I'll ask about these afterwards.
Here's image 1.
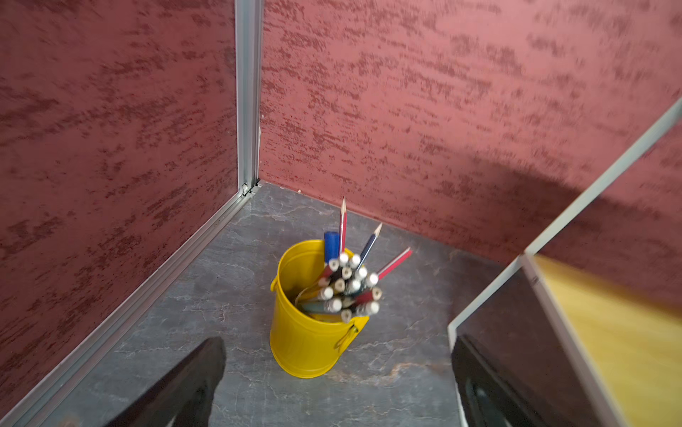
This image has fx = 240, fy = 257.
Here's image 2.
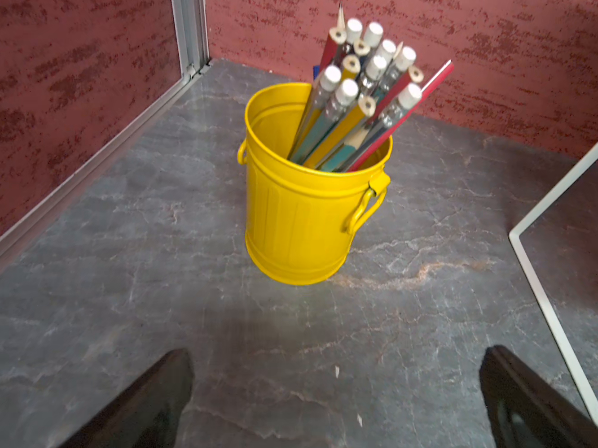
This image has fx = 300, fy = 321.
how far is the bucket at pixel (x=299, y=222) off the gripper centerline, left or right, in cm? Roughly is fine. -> left: 2 centimeters
